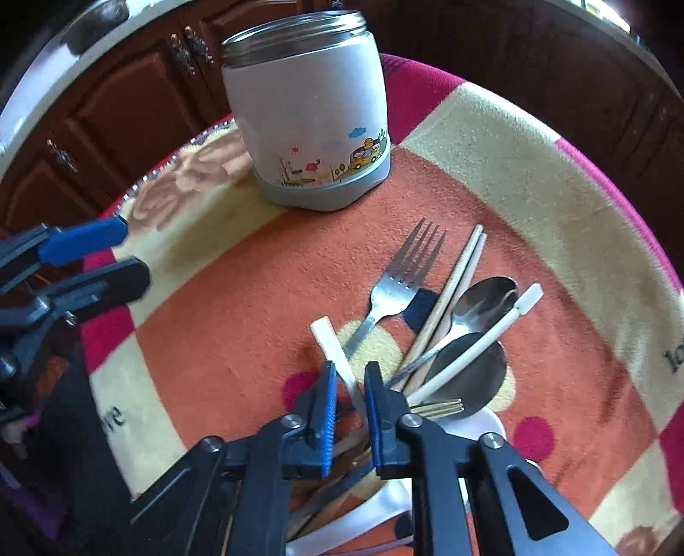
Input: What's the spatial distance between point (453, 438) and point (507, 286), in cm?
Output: 8.6
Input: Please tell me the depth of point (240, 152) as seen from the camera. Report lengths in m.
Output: 0.206
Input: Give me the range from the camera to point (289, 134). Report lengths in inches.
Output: 4.1
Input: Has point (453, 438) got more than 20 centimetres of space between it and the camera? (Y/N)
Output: N
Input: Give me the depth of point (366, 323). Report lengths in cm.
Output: 13.1
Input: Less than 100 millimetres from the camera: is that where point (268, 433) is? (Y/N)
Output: Y
